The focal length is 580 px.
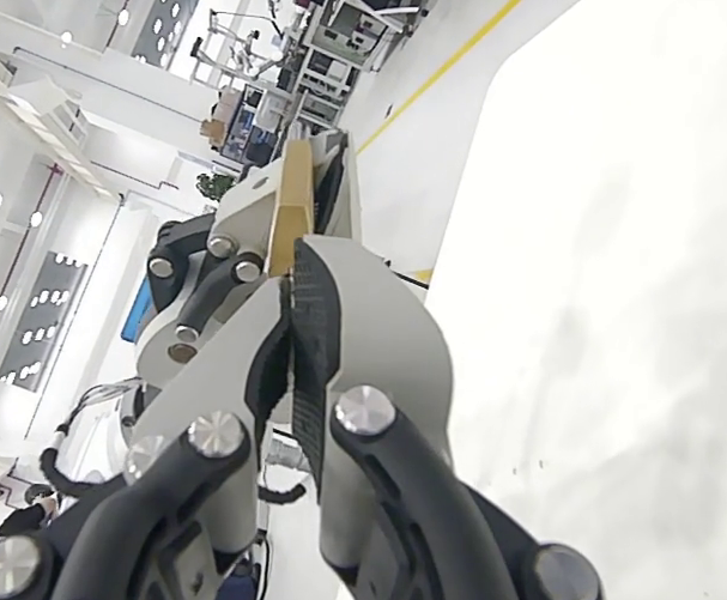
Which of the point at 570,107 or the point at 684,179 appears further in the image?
the point at 570,107

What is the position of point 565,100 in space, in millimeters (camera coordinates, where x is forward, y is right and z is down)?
(428, 147, -145)

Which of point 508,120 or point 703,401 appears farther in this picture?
point 508,120

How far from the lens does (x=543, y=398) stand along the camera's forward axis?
13.56 inches

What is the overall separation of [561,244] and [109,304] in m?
6.377

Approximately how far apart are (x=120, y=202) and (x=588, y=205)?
6611 millimetres

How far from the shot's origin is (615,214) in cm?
33.7

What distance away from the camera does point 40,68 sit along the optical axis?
4.859 m

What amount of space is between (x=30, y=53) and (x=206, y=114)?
69.46 inches

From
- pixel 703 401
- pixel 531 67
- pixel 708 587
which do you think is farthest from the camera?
pixel 531 67

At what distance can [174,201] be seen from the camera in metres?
6.328

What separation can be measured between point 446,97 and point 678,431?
3.401m

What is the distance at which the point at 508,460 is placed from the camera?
35.5cm

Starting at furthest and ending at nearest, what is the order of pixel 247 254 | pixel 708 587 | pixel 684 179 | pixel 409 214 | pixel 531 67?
1. pixel 409 214
2. pixel 531 67
3. pixel 684 179
4. pixel 708 587
5. pixel 247 254

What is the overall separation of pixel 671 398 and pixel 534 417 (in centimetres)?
9.1

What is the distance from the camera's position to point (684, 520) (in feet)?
0.782

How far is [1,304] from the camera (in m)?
5.785

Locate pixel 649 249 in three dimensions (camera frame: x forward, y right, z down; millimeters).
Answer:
(303, 141, -26)

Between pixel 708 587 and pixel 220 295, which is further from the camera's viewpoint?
pixel 708 587

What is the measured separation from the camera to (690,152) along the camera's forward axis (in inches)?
11.71

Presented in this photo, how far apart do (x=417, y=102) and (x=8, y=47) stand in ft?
12.335

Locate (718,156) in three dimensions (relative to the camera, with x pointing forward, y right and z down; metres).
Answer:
(0.281, 0.162, -0.067)

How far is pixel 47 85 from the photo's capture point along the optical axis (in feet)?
15.835
